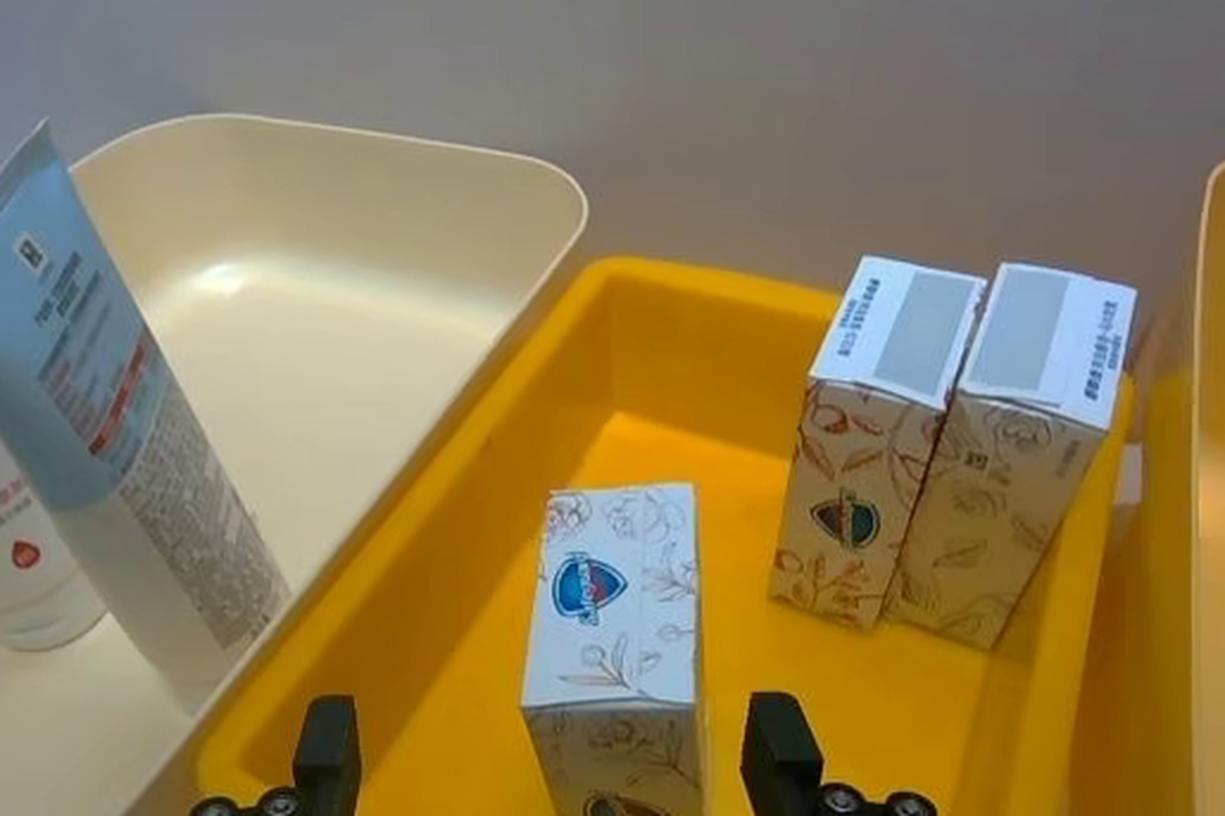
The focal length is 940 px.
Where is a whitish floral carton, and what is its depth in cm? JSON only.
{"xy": [612, 674], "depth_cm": 18.9}
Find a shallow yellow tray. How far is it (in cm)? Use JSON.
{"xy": [664, 369], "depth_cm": 36.1}
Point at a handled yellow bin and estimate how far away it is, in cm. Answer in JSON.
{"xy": [1166, 729], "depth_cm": 16.7}
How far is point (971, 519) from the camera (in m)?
0.260
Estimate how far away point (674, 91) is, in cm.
34.6
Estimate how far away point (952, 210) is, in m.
0.330
